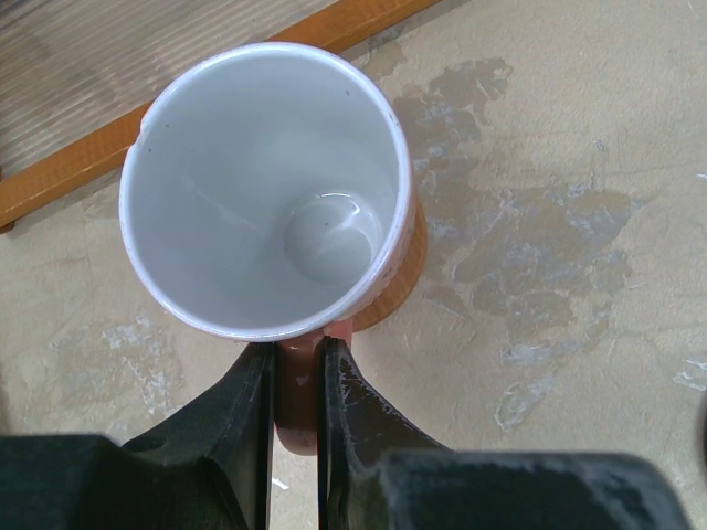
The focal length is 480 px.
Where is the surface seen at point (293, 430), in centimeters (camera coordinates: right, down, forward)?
(-1.7, 4.6, 13.1)

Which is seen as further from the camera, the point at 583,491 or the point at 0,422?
the point at 0,422

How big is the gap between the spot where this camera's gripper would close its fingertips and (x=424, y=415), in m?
0.09

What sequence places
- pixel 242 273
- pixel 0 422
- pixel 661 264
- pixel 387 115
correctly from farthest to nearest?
pixel 0 422
pixel 661 264
pixel 242 273
pixel 387 115

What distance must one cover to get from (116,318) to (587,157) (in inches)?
9.62

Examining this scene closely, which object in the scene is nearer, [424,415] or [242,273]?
[242,273]

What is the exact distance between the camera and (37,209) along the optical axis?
0.26 meters

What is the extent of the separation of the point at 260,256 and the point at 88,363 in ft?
0.45

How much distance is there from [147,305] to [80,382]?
0.06 m

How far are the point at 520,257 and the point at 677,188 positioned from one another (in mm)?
71

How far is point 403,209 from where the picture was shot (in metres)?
0.12

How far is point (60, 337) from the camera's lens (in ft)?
0.81

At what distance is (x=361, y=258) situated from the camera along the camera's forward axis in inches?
7.64

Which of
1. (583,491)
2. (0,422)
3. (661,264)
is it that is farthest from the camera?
(0,422)

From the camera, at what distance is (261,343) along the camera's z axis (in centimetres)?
13.1

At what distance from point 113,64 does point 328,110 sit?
190 mm

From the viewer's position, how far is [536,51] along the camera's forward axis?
0.23 m

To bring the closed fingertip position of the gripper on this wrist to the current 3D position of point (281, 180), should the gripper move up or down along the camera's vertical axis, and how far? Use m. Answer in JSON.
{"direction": "up", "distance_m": 0.058}

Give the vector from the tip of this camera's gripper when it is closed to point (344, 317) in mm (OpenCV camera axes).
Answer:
(14, -13, -22)

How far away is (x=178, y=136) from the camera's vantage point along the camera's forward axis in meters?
0.14

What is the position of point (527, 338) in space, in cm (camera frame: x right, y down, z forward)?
(7.6, 3.2, 21.3)

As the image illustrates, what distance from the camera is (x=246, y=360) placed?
4.61 inches

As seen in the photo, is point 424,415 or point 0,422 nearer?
point 424,415

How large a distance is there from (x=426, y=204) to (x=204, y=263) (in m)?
0.12

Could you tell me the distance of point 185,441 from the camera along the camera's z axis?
70 millimetres

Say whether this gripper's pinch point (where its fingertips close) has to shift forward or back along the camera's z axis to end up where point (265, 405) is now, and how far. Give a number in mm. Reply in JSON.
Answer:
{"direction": "back", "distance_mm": 46}

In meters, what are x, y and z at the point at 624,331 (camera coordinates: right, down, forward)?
(0.115, 0.029, 0.207)
